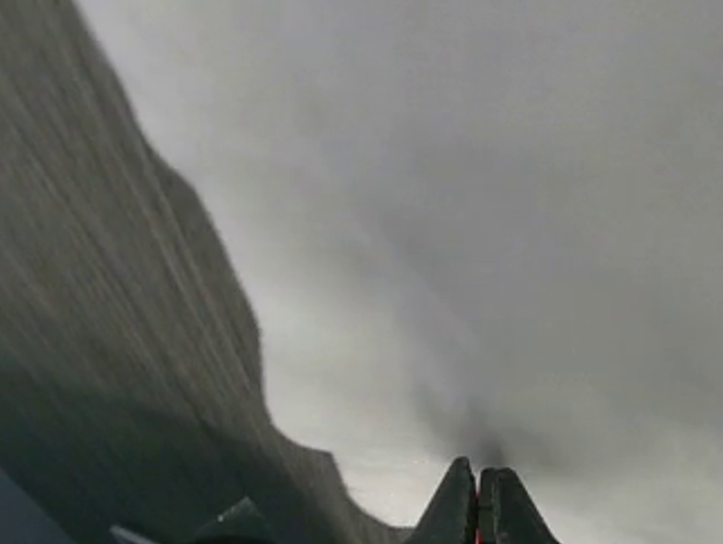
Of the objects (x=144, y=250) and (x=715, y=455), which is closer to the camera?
(x=715, y=455)

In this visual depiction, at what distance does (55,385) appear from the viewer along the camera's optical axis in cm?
27.8

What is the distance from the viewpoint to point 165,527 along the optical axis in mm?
345

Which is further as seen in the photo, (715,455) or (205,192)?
(205,192)

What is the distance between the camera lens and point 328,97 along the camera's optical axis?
111 millimetres

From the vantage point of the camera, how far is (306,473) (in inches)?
8.64

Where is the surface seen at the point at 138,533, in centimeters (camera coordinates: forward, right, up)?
(37.2, -9.1, -10.8)

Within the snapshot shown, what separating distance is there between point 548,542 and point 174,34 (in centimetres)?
7.8

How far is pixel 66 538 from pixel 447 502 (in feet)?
1.30

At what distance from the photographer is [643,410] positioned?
0.395 ft

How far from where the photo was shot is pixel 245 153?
0.424ft

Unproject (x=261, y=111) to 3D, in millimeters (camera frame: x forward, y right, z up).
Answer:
(120, -12, 21)

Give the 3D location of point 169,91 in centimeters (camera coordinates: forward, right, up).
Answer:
(12.9, -2.6, 2.4)

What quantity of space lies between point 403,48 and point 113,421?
0.669ft

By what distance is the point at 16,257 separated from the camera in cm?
21.5

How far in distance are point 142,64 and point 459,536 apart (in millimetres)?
76

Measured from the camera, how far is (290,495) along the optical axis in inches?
9.40

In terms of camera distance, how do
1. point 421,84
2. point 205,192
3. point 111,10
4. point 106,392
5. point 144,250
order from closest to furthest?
point 421,84 < point 111,10 < point 205,192 < point 144,250 < point 106,392

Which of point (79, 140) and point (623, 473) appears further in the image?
point (79, 140)

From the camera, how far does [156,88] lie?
0.13 m

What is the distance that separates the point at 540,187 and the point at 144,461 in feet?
0.72

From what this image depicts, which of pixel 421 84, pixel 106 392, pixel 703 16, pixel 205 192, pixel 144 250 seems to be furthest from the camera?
pixel 106 392
